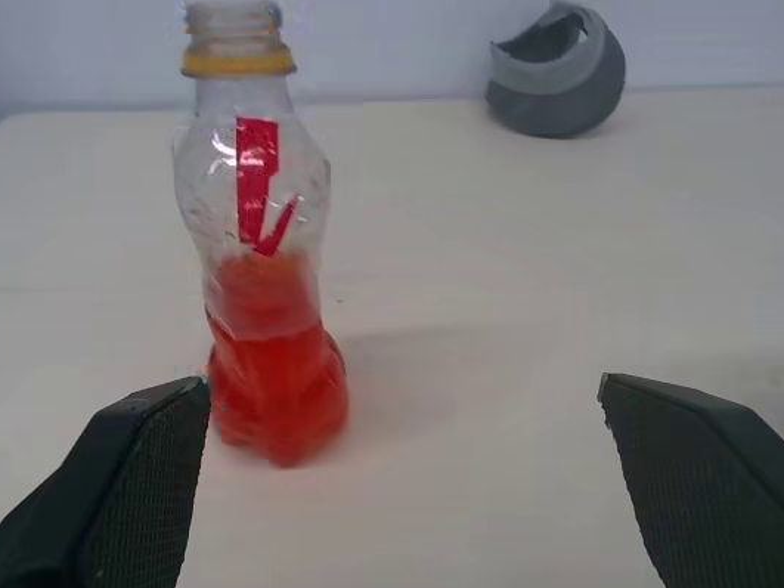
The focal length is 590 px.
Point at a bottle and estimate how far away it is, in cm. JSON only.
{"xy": [253, 175], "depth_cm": 16.4}
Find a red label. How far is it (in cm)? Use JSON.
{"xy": [256, 135], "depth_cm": 16.3}
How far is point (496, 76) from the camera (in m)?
0.595
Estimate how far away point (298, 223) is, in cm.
17.7
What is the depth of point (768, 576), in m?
0.063
